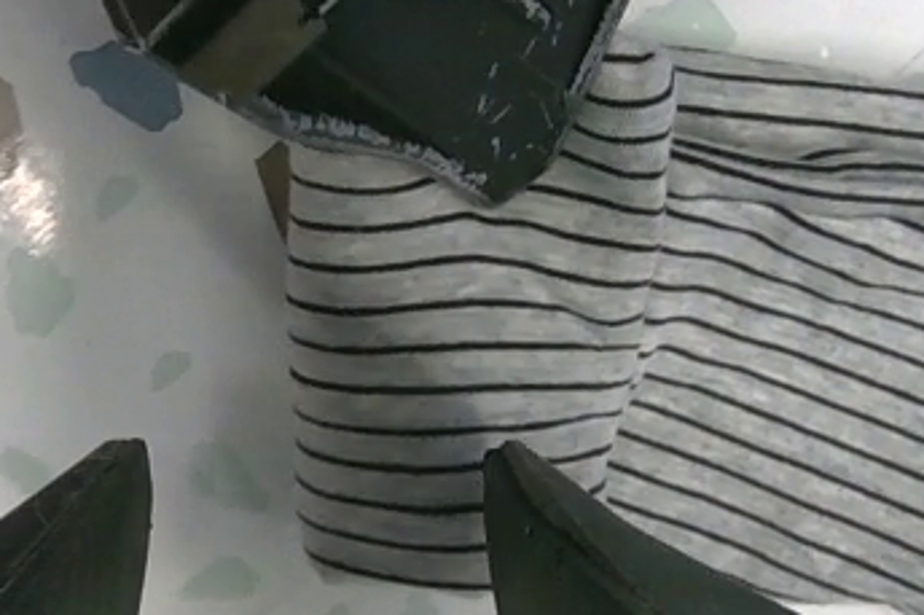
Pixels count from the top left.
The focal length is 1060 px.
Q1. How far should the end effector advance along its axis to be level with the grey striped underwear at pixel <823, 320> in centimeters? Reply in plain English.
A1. 3.9 cm from the fingertips.

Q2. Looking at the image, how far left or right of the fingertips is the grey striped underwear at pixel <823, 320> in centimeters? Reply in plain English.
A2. It's 8.9 cm to the right.

